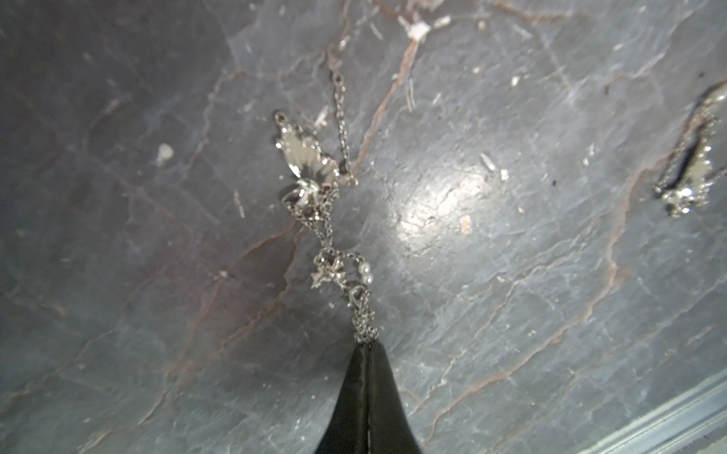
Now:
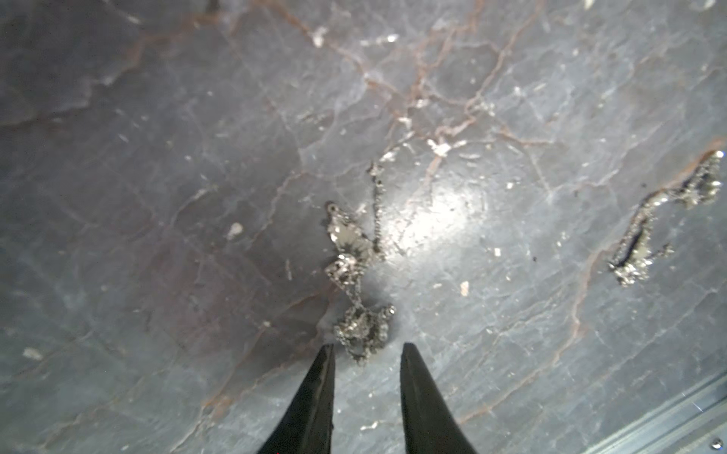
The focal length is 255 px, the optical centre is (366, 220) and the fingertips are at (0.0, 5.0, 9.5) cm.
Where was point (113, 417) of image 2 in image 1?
[66, 386]
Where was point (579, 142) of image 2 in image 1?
[609, 13]
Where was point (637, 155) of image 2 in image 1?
[692, 30]
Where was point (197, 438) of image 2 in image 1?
[165, 409]
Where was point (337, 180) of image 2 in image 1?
[284, 81]
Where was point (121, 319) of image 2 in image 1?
[49, 271]
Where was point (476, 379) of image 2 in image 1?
[488, 339]
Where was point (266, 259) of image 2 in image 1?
[209, 191]
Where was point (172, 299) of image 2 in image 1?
[105, 245]
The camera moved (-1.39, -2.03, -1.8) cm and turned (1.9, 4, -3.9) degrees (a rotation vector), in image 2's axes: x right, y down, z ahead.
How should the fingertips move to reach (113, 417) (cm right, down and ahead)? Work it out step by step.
Match in image 1: (66, 386)
Lens distortion: small
With the camera's turn undone = (66, 386) rotated by (-1.9, -4, 3.9) degrees = (-1, 391)
Shift in x = -1 - 113 = -114 px
Pixels from centre = -1 - 366 = -367 px
Depth = (focal length · move right - pixels from centre · move ahead) / shift = (255 · (-1.39) - (-367) · (-1.8)) / (-114) = (-354.45 - 660.6) / (-114) = -1015.05 / (-114) = 8.9 cm
Right of the camera ≈ -8.9 cm
Down from the camera ≈ 6.5 cm
From the fingertips = (right, down, depth) - fingertips = (-8.9, 6.5, 8.9) - (0.0, 5.0, 9.5) = (-8.9, 1.5, -0.6) cm
If I closed now, would that point be between the fingertips? no
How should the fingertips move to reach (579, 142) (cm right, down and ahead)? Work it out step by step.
Match in image 1: (609, 13)
Lens distortion: small
With the camera's turn undone = (609, 13) rotated by (-1.9, -4, 3.9) degrees = (584, 53)
Shift in y = 53 - 142 = -89 px
Pixels from centre = 53 - 220 = -167 px
Depth = (focal length · move down - pixels from centre · move ahead) / shift = (255 · (-2.03) - (-167) · (-1.8)) / (-89) = (-517.65 - 300.6) / (-89) = -818.25 / (-89) = 9.2 cm
Right of the camera ≈ 7.7 cm
Down from the camera ≈ -2.6 cm
From the fingertips = (right, down, depth) - fingertips = (7.7, -2.6, 9.2) - (0.0, 5.0, 9.5) = (7.7, -7.6, -0.3) cm
If I closed now, would that point be between the fingertips? no
